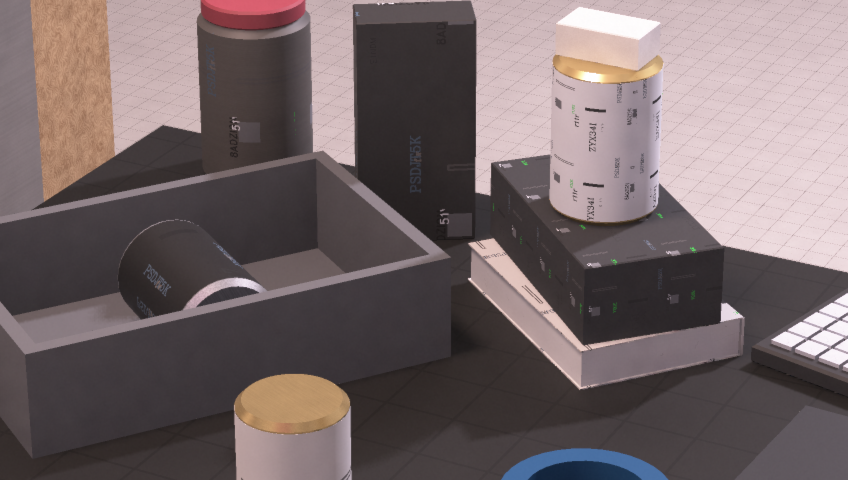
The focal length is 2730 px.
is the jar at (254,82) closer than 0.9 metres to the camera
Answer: no
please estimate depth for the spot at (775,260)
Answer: 1.99 metres or so.
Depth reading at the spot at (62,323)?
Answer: Its depth is about 1.90 metres.
